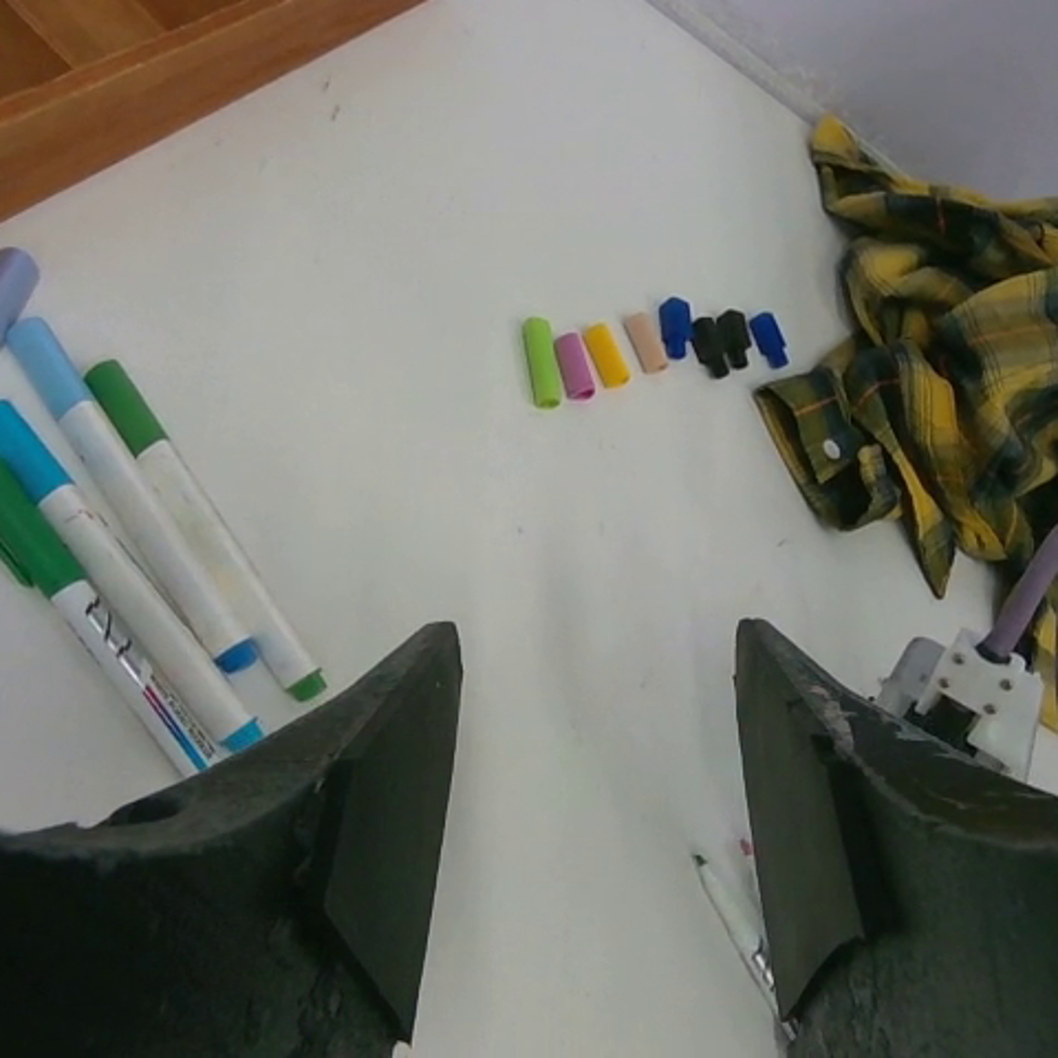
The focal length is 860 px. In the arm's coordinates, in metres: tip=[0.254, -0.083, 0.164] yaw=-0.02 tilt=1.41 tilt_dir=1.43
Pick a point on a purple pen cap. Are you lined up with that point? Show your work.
Purple pen cap: at (5, 285)
Going straight down, the gripper lands at: (288, 789)
Gap right in the picture ≈ -0.112 m
Gap up in the picture ≈ 0.131 m
Picture right, in the arm's axes = (cos(yaw), sin(yaw)) = (cos(-0.02), sin(-0.02)) = (1.000, -0.020)
Picture up, in the arm's axes = (-sin(yaw), cos(yaw)) = (0.020, 1.000)
Move = gap right · picture right + gap up · picture up = -0.112 · (1.000, -0.020) + 0.131 · (0.020, 1.000) = (-0.109, 0.133) m
Goal = tip + move = (0.254, -0.083) + (-0.109, 0.133) = (0.145, 0.050) m
Length of the move = √((-0.109)² + 0.133²) = 0.172 m
Lined up (within 0.02 m)? 0.172 ≥ 0.02, so no
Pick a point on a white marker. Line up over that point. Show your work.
White marker: at (181, 574)
Going straight down, the gripper lands at: (288, 789)
Gap right in the picture ≈ -0.044 m
Gap up in the picture ≈ 0.057 m
Picture right, in the arm's axes = (cos(yaw), sin(yaw)) = (cos(-0.02), sin(-0.02)) = (1.000, -0.020)
Picture up, in the arm's axes = (-sin(yaw), cos(yaw)) = (0.020, 1.000)
Move = gap right · picture right + gap up · picture up = -0.044 · (1.000, -0.020) + 0.057 · (0.020, 1.000) = (-0.043, 0.058) m
Goal = tip + move = (0.254, -0.083) + (-0.043, 0.058) = (0.211, -0.025) m
Length of the move = √((-0.043)² + 0.058²) = 0.072 m
Already lined up (within 0.02 m)? 0.072 ≥ 0.02, so no
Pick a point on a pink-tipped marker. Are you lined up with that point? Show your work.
Pink-tipped marker: at (574, 358)
Going straight down, the gripper lands at: (288, 789)
Gap right in the picture ≈ 0.096 m
Gap up in the picture ≈ 0.205 m
Picture right, in the arm's axes = (cos(yaw), sin(yaw)) = (cos(-0.02), sin(-0.02)) = (1.000, -0.020)
Picture up, in the arm's axes = (-sin(yaw), cos(yaw)) = (0.020, 1.000)
Move = gap right · picture right + gap up · picture up = 0.096 · (1.000, -0.020) + 0.205 · (0.020, 1.000) = (0.100, 0.203) m
Goal = tip + move = (0.254, -0.083) + (0.100, 0.203) = (0.354, 0.120) m
Length of the move = √(0.100² + 0.203²) = 0.226 m
Lined up (within 0.02 m)? 0.226 ≥ 0.02, so no
